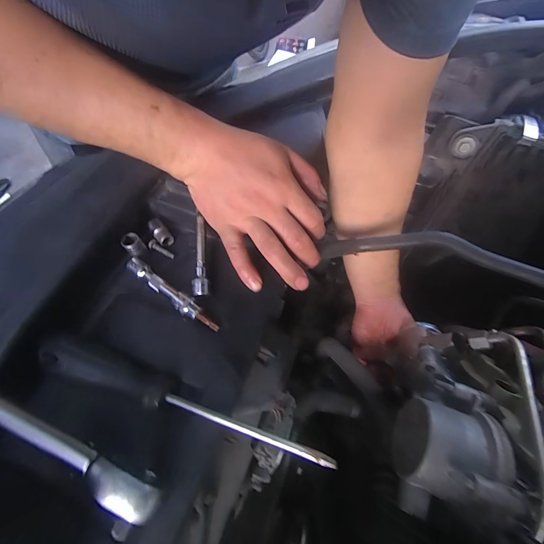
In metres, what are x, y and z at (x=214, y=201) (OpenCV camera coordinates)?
(-0.051, -0.063, 0.259)

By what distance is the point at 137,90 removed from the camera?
0.224 meters

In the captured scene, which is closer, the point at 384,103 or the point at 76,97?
the point at 76,97

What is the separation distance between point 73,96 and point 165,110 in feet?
0.204

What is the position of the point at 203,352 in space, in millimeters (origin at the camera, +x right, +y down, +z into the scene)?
(-55, 66, 237)

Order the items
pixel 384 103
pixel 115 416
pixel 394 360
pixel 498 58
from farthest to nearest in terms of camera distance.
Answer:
pixel 498 58 > pixel 394 360 > pixel 384 103 > pixel 115 416

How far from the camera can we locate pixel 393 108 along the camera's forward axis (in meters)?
0.244

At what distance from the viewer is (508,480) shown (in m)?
0.207

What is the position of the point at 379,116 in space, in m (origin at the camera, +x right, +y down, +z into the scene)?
(0.091, -0.133, 0.249)

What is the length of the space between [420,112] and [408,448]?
0.957ft

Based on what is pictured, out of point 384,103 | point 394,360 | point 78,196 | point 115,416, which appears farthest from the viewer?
point 394,360

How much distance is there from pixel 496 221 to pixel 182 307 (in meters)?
0.556

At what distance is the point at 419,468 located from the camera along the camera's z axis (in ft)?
0.724

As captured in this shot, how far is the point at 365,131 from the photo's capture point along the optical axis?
0.851 feet

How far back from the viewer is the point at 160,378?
0.693ft

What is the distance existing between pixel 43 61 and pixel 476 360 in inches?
18.72

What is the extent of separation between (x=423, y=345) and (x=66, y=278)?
33.7 cm

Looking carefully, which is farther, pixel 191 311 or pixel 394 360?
pixel 394 360

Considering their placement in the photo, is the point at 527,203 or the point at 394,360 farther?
the point at 527,203

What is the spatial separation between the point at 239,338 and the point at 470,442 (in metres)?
0.194

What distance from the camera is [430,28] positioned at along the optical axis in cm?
19.5

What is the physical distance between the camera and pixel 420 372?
11.17 inches

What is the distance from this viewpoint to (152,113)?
23.1 cm
